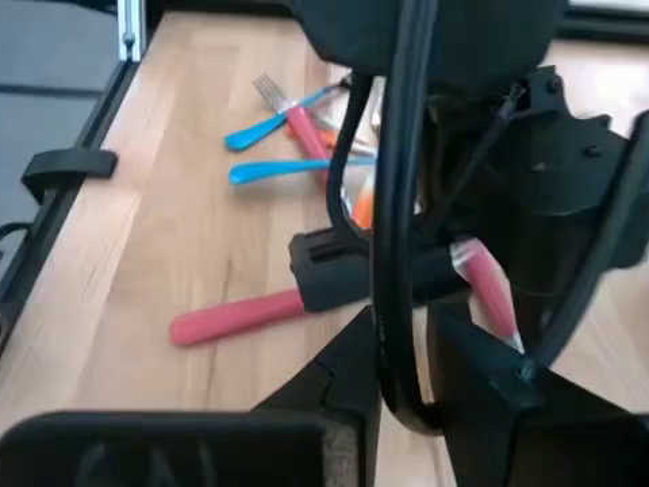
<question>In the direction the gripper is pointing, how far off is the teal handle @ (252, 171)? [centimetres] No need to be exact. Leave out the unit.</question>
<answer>20</answer>
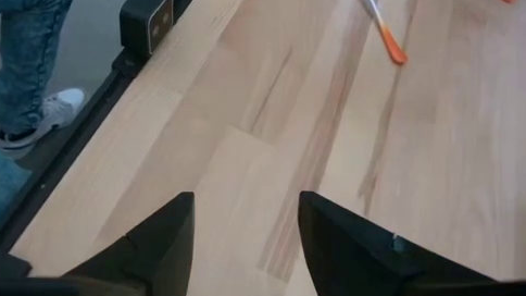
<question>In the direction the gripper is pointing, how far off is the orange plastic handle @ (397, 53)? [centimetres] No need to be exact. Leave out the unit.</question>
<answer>31</answer>
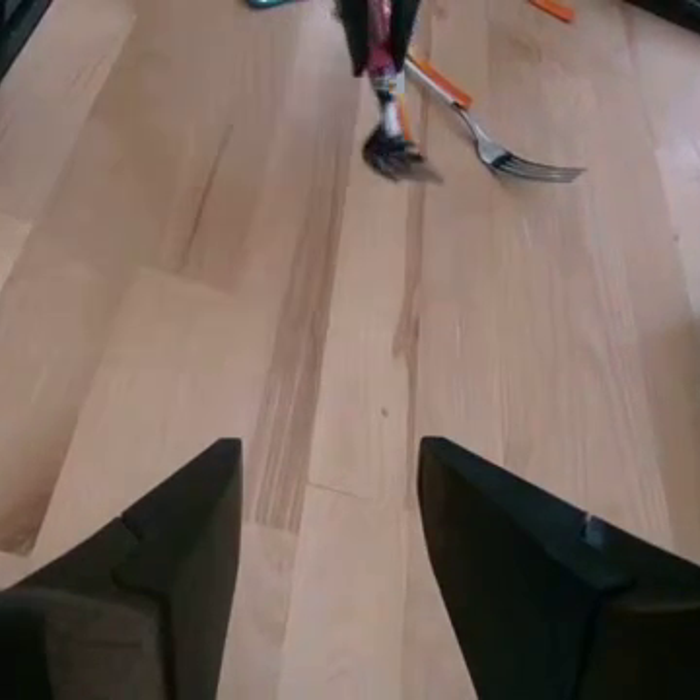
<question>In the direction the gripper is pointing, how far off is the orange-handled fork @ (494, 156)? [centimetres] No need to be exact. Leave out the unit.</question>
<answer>32</answer>
